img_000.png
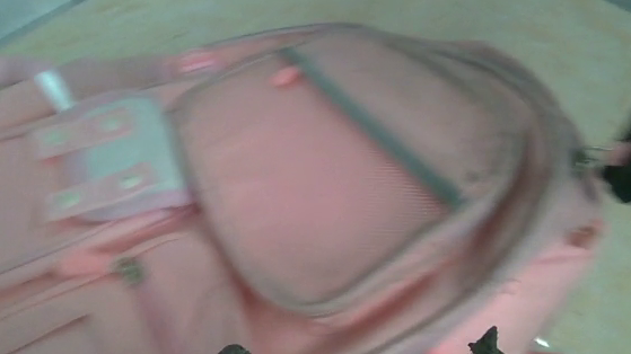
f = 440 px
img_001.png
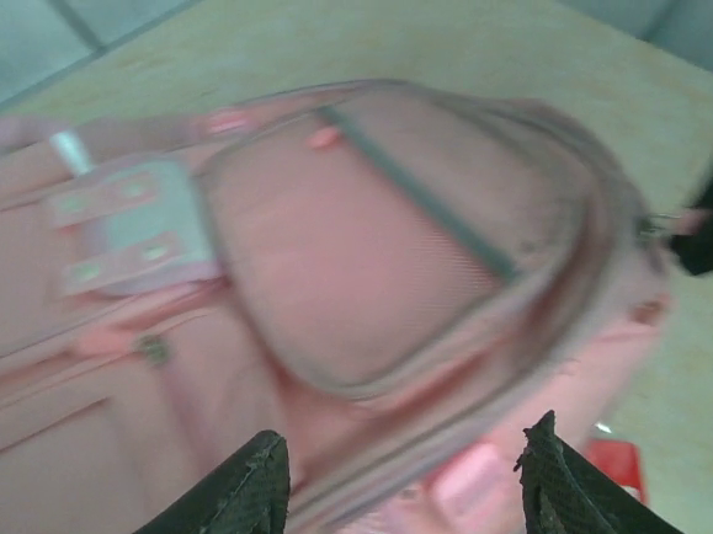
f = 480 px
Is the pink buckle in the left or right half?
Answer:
left
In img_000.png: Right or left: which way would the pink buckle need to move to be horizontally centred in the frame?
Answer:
right
